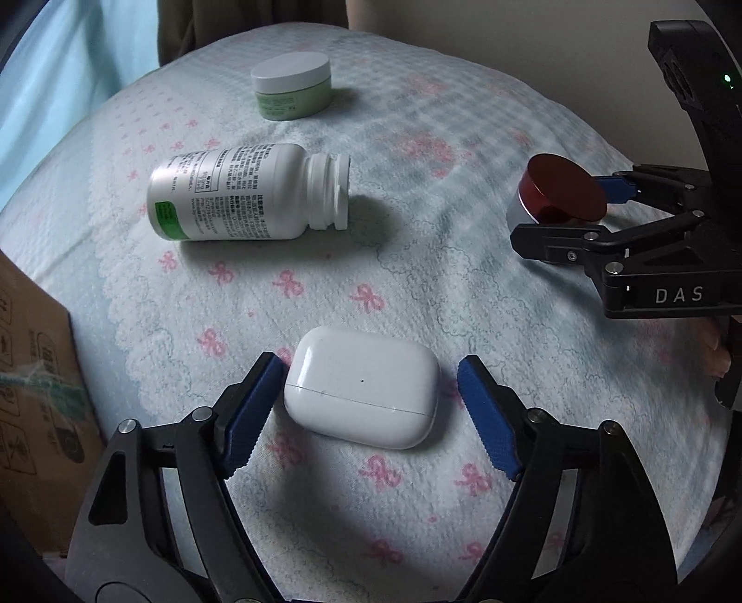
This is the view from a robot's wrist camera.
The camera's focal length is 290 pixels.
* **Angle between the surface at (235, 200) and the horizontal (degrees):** 56
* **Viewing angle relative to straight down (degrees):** 23
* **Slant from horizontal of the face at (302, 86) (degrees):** 85
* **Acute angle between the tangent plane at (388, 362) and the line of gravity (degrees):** 86
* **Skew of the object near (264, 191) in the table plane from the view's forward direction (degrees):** 84
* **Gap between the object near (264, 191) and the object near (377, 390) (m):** 0.046
